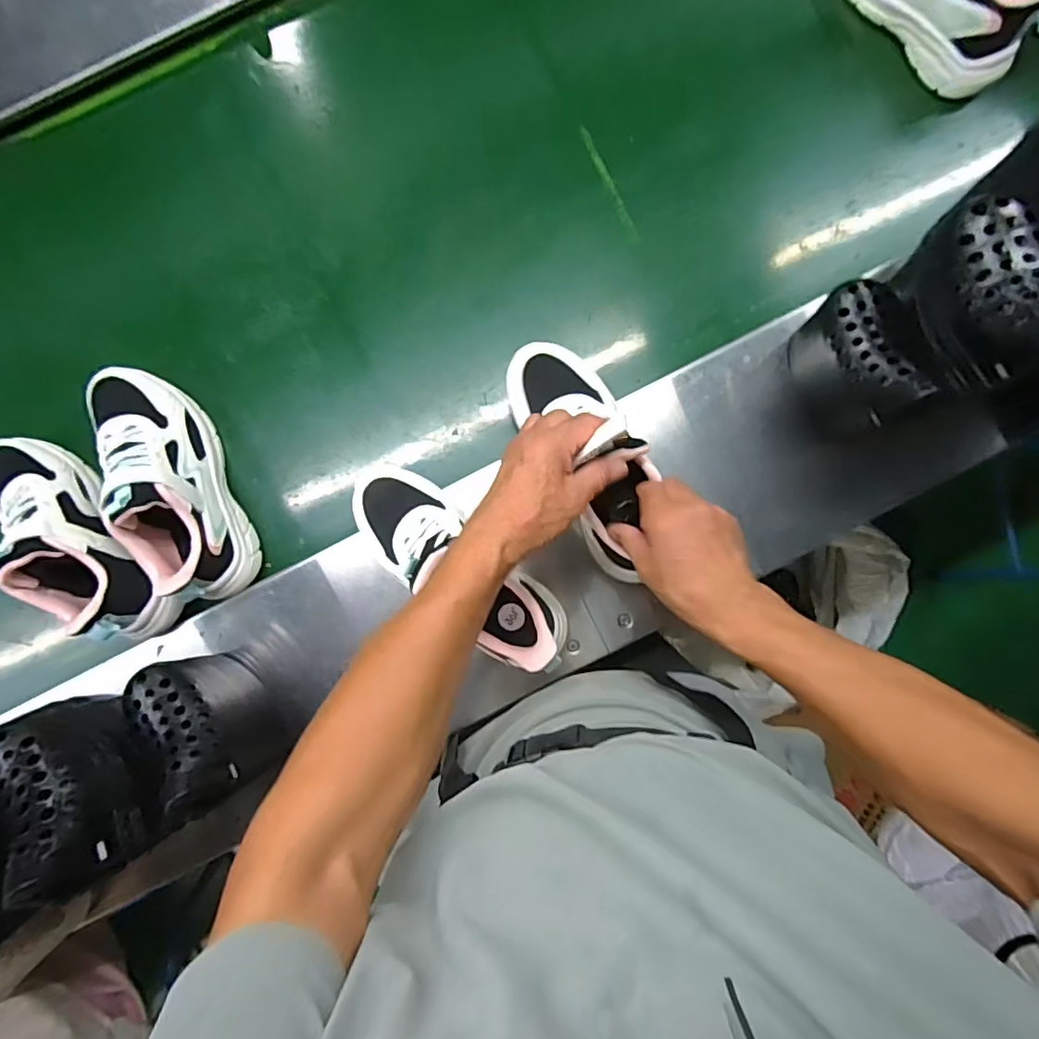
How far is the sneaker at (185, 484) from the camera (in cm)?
54.6
